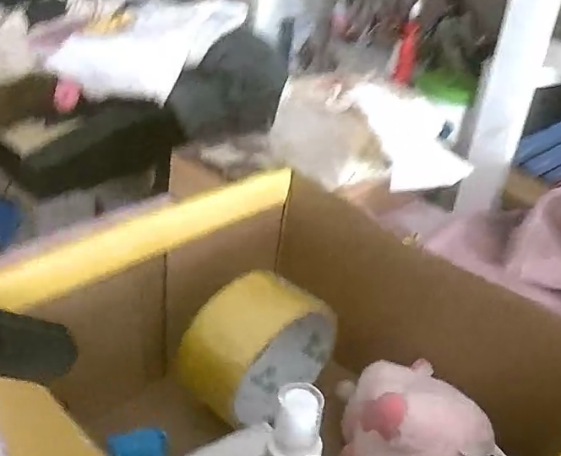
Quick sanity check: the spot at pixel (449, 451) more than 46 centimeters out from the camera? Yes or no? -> no
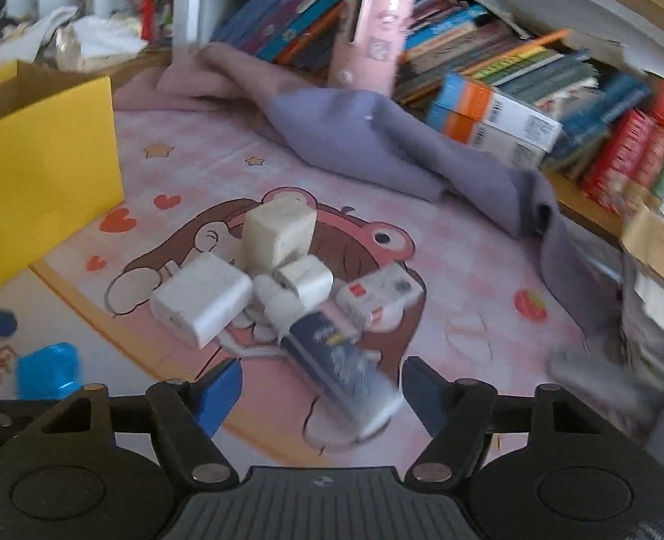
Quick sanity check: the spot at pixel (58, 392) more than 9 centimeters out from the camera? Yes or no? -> yes
